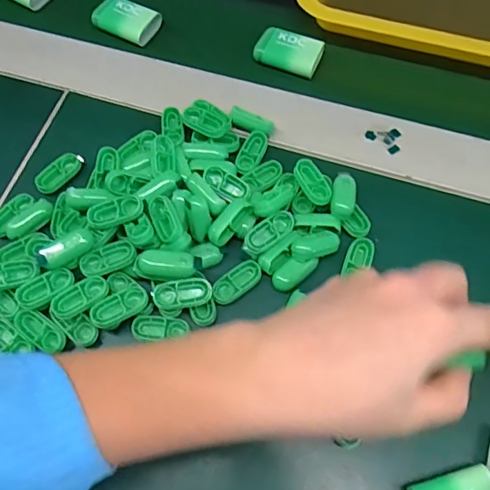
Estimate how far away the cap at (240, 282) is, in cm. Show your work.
Endpoints: (214, 299), (259, 265)
True size ≈ 3.5 cm
Size in pixels = √((259 - 214)² + (299 - 265)²) = 56 px
Focal length ≈ 500 px
Distance = focal length × true size / size in pixels = 500 × 3.5 / 56 = 31.2 cm
